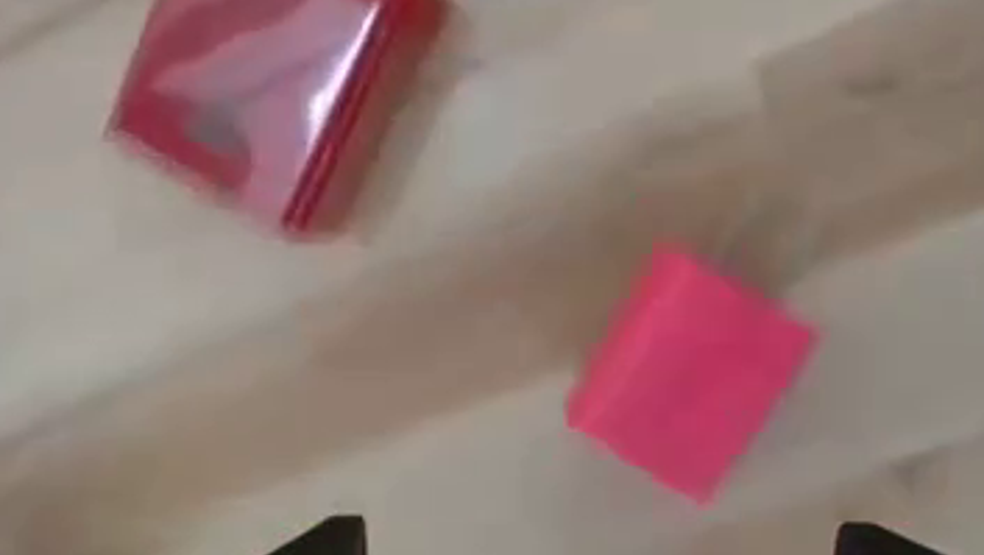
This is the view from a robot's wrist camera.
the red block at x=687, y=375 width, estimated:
3.4 cm
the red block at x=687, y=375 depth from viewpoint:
16.6 cm
